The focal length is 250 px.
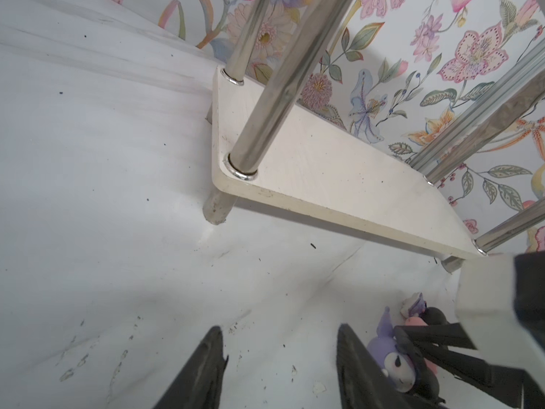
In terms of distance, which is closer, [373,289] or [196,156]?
[196,156]

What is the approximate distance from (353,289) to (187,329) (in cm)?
19.2

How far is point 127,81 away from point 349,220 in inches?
12.06

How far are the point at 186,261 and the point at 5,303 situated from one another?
99mm

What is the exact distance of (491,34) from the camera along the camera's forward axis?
58.9 centimetres

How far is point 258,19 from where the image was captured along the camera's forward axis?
262 millimetres

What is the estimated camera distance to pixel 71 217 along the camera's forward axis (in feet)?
0.595

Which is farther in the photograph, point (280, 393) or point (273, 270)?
point (273, 270)

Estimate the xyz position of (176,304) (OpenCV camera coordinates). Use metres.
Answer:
(-0.069, 0.068, 0.182)

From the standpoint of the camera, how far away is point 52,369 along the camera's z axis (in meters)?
0.133

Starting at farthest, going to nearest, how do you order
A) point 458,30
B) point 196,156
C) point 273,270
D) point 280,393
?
point 458,30 → point 196,156 → point 273,270 → point 280,393

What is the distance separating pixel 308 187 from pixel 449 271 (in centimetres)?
39.1

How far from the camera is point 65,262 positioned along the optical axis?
16.3 cm

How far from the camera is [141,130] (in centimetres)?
26.7

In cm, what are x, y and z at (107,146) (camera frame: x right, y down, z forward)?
(-15.2, -5.0, 23.3)

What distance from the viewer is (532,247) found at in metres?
0.571

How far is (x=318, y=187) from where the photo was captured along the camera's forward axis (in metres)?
0.255

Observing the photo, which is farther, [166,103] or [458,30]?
[458,30]

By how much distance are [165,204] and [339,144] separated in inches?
10.14

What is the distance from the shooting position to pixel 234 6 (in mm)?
484

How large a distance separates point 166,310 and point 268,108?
0.490 ft

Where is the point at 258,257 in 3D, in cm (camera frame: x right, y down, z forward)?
(-1.3, 4.9, 24.5)

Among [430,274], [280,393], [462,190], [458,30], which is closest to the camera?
[280,393]
